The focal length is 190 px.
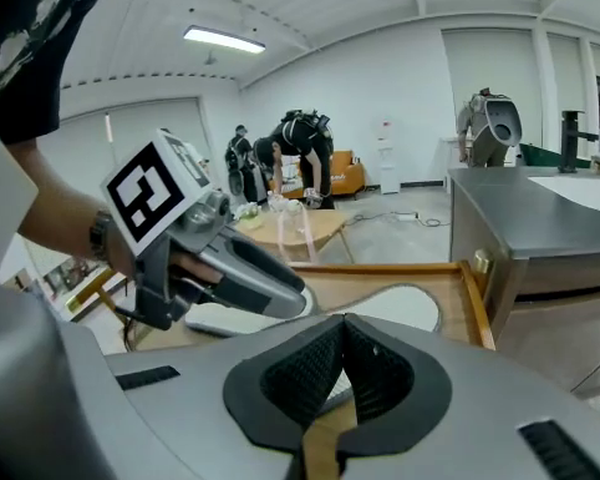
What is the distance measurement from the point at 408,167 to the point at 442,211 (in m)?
1.22

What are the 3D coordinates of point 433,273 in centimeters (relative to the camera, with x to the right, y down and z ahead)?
(19.1, 5.3, 22.9)

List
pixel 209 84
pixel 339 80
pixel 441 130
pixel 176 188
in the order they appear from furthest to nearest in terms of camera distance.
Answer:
pixel 209 84 > pixel 339 80 > pixel 441 130 > pixel 176 188

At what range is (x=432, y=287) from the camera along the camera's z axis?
0.21m

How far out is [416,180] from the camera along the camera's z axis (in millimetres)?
2541

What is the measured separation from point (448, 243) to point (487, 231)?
1.35 metres

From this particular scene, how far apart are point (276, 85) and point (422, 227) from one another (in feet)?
12.12

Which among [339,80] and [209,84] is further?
[209,84]

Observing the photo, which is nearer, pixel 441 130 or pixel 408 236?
pixel 408 236

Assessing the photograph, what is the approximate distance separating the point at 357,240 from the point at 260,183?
9.820ft

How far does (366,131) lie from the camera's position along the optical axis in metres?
2.64

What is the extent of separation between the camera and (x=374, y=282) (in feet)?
0.89

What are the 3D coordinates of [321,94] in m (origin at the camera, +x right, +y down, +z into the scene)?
(0.267, -2.511, 2.731)

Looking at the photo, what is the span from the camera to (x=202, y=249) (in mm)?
145

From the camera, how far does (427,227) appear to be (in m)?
1.50

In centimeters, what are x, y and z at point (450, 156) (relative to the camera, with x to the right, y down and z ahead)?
(191.3, -109.4, 181.5)

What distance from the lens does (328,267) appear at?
1.076 ft

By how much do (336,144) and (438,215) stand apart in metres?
2.19

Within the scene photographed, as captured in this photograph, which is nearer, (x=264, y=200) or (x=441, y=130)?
(x=441, y=130)

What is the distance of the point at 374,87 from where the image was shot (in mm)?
2233

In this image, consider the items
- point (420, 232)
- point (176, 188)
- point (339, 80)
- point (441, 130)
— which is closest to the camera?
point (176, 188)

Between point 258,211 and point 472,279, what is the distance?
1.38 meters

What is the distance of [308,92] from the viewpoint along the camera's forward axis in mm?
2850
